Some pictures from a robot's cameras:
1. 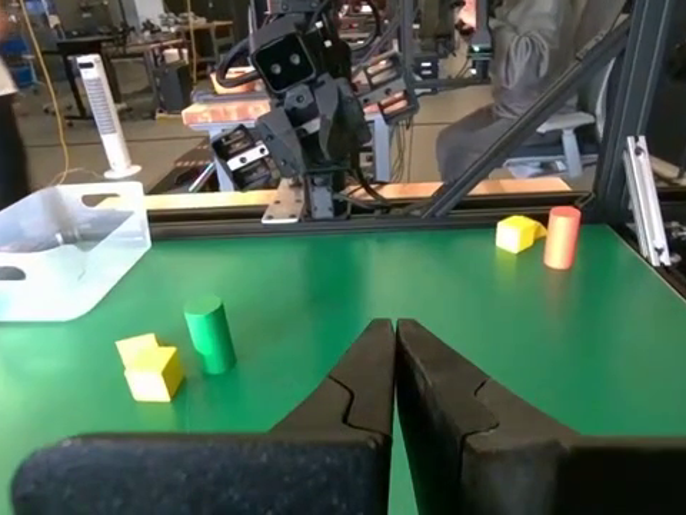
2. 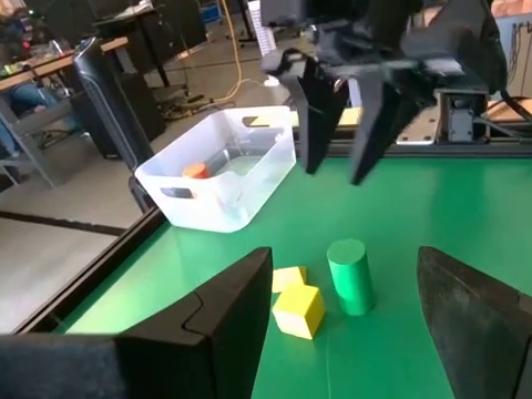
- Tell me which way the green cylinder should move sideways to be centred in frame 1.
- right
